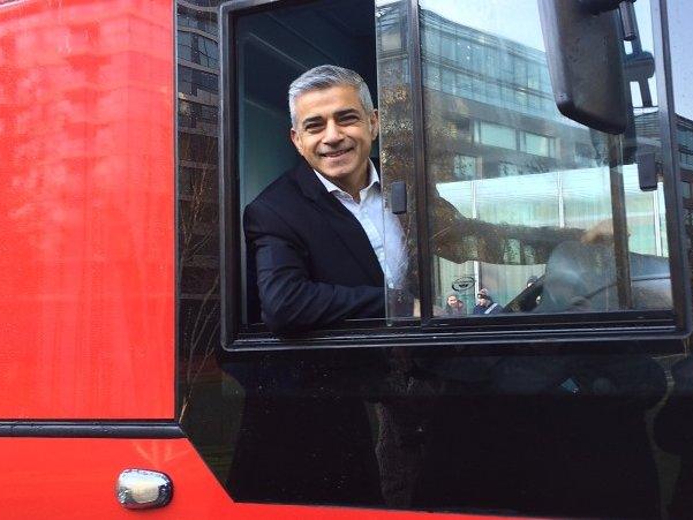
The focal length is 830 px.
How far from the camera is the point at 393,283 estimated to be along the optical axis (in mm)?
1879

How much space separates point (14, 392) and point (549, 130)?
1554mm

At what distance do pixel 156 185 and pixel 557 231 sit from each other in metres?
1.01

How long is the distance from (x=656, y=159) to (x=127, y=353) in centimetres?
133

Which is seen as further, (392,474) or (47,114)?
(47,114)

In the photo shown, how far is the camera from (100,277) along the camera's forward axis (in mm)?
2152

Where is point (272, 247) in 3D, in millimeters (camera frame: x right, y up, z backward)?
(-182, 31, -2063)

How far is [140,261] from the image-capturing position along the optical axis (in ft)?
6.92

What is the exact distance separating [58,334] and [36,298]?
0.13 metres

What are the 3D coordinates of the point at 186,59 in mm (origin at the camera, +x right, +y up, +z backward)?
(-404, 506, -2115)

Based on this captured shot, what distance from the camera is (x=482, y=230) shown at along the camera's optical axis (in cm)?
182

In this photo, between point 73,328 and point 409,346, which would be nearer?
point 409,346

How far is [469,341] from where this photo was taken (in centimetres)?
174

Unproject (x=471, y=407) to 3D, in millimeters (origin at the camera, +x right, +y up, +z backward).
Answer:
(262, -310, -1730)

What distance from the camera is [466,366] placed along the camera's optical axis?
1.74 metres

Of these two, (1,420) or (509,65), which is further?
(1,420)

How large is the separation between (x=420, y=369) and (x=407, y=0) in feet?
2.74

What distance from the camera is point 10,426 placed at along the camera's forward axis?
88.7 inches

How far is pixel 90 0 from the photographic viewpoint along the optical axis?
88.8 inches

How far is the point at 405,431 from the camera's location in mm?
1791

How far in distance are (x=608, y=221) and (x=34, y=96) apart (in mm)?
1567
